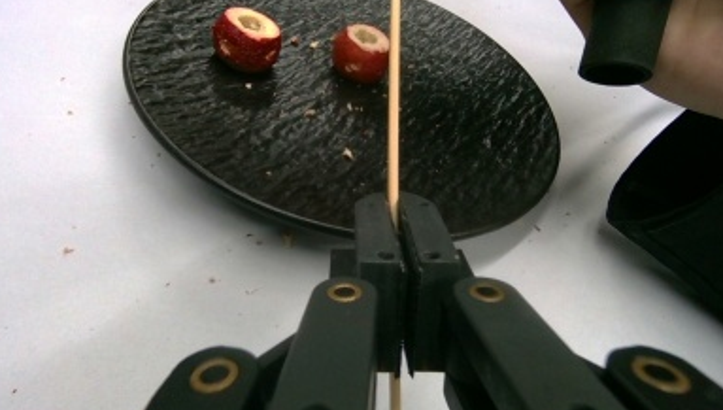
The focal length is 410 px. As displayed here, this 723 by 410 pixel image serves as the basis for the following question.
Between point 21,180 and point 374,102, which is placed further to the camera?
point 374,102

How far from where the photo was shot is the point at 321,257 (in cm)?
15.2

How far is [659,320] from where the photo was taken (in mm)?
175

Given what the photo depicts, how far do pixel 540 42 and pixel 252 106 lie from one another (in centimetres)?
26.1

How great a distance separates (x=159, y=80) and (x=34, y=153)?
0.05 m

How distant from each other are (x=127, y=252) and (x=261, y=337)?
0.177 ft

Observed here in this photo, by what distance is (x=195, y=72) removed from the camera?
181 mm

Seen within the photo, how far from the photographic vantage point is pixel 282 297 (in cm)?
13.9

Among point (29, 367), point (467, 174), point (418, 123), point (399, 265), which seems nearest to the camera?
point (399, 265)

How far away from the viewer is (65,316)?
4.63 inches

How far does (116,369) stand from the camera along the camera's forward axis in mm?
113

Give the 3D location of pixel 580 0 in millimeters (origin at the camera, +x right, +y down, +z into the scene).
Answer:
(87, -81, 164)

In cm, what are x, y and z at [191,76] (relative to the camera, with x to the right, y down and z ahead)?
(-7.5, -5.6, 17.7)

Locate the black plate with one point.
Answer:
[476,119]

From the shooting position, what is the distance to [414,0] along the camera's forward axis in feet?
0.89

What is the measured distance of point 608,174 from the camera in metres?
0.23

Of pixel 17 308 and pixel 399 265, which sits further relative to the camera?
pixel 17 308

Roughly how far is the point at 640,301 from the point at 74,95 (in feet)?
0.86
